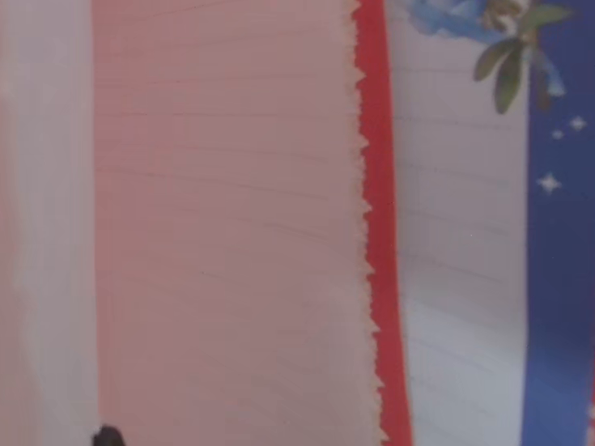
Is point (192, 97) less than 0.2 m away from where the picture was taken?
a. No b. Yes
b.
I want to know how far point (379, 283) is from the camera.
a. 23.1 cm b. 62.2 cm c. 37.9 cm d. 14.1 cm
d.
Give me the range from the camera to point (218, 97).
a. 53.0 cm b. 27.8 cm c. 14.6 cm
c.
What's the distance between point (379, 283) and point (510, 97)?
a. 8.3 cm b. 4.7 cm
b.
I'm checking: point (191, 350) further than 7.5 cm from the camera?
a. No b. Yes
b.
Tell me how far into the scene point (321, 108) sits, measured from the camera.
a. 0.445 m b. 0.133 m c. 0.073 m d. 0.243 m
b.
